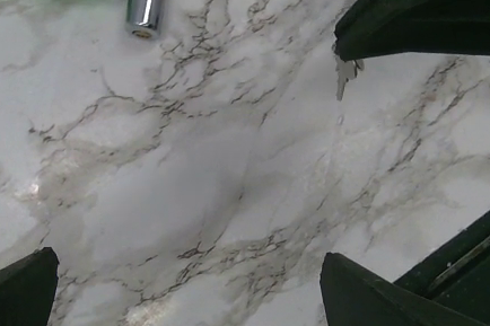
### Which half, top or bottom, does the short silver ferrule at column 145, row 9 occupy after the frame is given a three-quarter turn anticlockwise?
Top.

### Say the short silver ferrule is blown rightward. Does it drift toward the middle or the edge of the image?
The middle.

